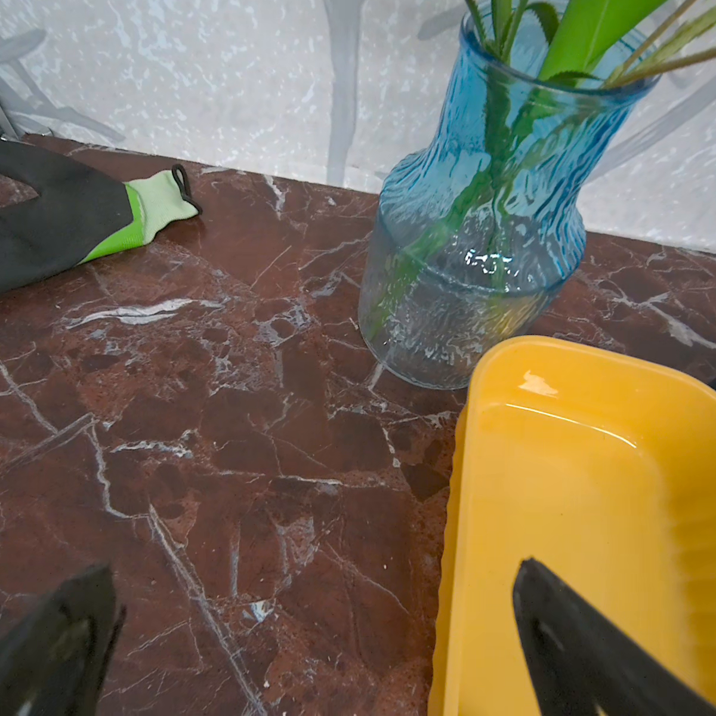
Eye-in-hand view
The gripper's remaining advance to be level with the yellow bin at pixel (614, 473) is 5.9 in.
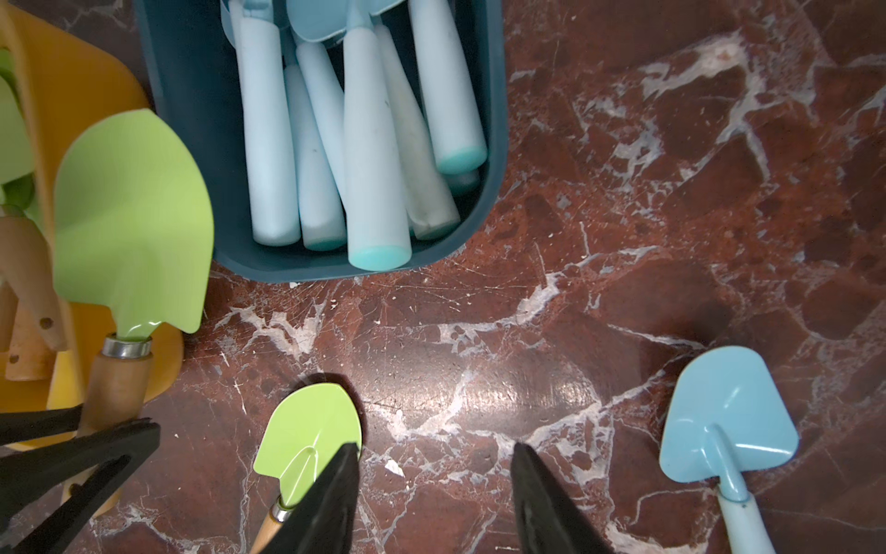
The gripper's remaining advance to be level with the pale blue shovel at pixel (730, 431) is 2.7 in.
